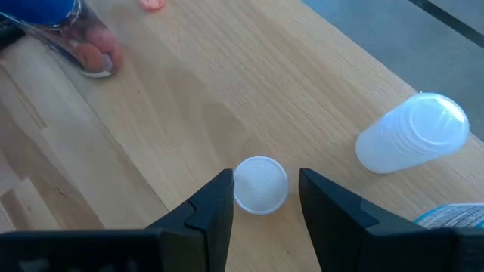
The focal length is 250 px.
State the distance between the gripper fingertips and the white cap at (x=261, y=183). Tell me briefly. 0.2 inches in a straight line.
